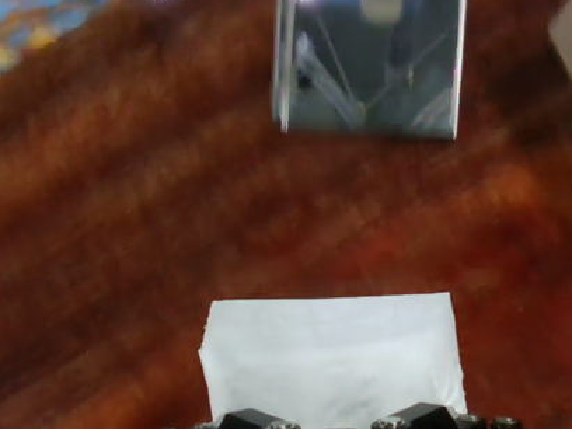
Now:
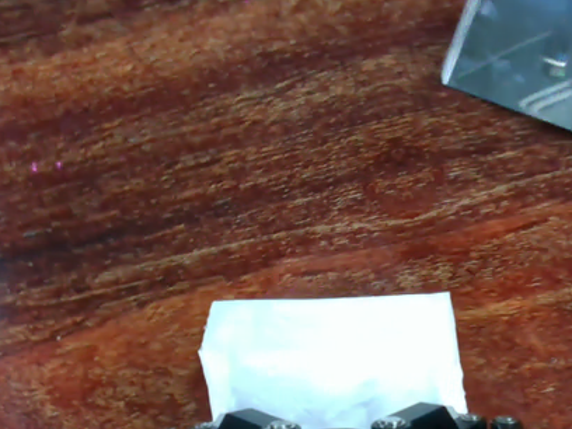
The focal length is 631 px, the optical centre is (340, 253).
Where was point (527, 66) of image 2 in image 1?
[358, 85]
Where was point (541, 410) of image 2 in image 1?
[487, 406]
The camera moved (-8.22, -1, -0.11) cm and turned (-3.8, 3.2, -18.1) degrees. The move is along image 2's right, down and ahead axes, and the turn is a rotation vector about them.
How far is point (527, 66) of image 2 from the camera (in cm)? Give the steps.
Match in image 1: (358, 85)
Lens distortion: small
With the camera's turn undone = (358, 85) rotated by (3.8, -3.2, 18.1) degrees = (382, 49)
Shift in x = 382 - 527 = -145 px
Pixels from centre = 382 - 340 = 42 px
Depth = (focal length * move right - pixels from centre * move ahead) / shift = (631 * (-8.22) - 42 * (-0.11)) / (-145) = (-5186.82 - (-4.62)) / (-145) = -5182.2 / (-145) = 35.7 cm
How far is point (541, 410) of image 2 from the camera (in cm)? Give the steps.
Match in image 1: (487, 406)
Lens distortion: small
With the camera's turn undone = (487, 406) rotated by (3.8, -3.2, 18.1) degrees = (402, 393)
Shift in x = 402 - 541 = -139 px
Pixels from centre = 402 - 340 = 62 px
Depth = (focal length * move right - pixels from centre * move ahead) / shift = (631 * (-8.22) - 62 * (-0.11)) / (-139) = (-5186.82 - (-6.82)) / (-139) = -5180 / (-139) = 37.3 cm
